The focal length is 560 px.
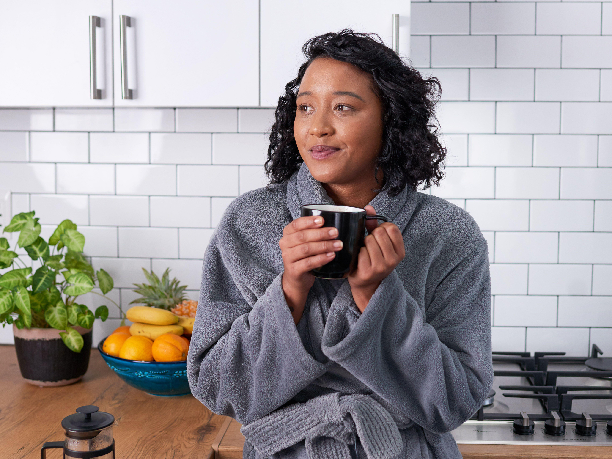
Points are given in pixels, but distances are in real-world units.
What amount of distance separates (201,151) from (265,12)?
55 cm

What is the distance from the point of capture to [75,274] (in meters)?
1.58

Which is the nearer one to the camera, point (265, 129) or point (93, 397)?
point (93, 397)

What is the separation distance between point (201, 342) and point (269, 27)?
2.94ft

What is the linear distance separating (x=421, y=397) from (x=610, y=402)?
34.6 inches

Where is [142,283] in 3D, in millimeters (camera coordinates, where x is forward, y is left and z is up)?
(1874, 545, -180)

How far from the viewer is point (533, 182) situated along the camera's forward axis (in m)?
1.83

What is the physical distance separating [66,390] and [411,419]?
3.54 ft

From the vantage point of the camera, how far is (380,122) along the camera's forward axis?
100 centimetres

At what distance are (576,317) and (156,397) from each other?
1.37m

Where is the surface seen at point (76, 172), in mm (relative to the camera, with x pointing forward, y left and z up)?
(1924, 781, 194)

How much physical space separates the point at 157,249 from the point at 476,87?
119 cm

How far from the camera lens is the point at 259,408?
38.7 inches

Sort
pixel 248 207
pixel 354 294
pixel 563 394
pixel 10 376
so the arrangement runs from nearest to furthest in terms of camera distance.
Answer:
1. pixel 354 294
2. pixel 248 207
3. pixel 563 394
4. pixel 10 376

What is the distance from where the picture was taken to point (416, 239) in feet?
3.43

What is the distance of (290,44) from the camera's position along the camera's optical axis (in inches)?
58.9

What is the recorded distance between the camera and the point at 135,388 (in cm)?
160

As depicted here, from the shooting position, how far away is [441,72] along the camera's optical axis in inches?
71.3

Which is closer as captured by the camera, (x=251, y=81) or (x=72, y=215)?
(x=251, y=81)

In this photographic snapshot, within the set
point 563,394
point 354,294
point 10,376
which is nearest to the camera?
point 354,294

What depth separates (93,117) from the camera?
6.23 feet

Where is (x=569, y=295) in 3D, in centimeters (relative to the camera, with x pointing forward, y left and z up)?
(186, -88, -22)

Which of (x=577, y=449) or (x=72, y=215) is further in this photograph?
(x=72, y=215)
